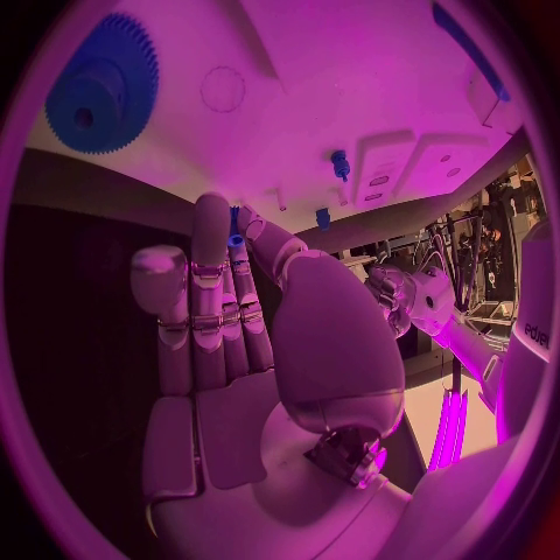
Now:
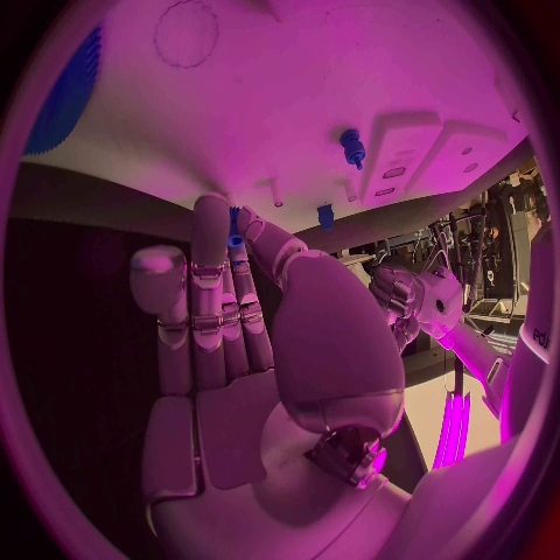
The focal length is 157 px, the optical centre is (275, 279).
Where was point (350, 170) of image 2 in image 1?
[339, 182]
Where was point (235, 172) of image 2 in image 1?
[248, 183]
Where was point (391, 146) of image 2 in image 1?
[372, 161]
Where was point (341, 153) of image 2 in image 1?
[331, 169]
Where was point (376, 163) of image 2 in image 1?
[362, 175]
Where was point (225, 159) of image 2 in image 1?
[242, 173]
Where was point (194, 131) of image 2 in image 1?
[221, 153]
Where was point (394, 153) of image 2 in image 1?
[376, 166]
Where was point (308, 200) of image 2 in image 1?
[307, 204]
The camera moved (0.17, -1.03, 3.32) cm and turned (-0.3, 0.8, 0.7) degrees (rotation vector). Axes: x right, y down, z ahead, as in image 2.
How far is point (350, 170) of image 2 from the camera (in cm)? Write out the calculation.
Same point in image 1: (339, 182)
Lens distortion: too large to triangulate
Estimated depth ≈ 12.5 cm
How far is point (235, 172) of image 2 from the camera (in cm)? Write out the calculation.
Same point in image 1: (248, 183)
Lens distortion: too large to triangulate
Estimated depth ≈ 10.4 cm
